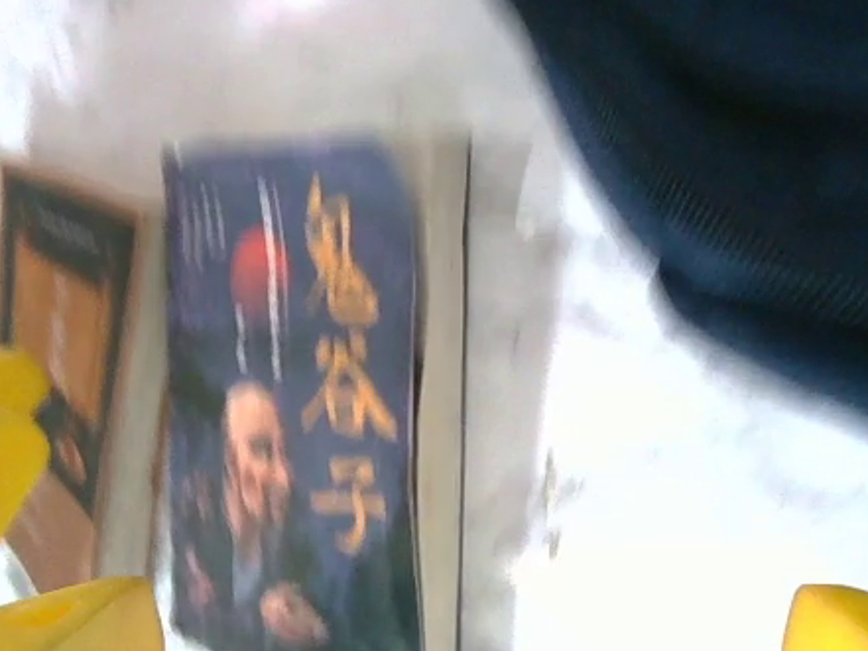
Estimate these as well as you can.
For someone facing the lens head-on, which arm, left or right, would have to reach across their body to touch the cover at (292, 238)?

Left

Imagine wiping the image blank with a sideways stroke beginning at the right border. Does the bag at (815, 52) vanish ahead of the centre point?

Yes

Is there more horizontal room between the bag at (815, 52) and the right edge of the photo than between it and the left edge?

No

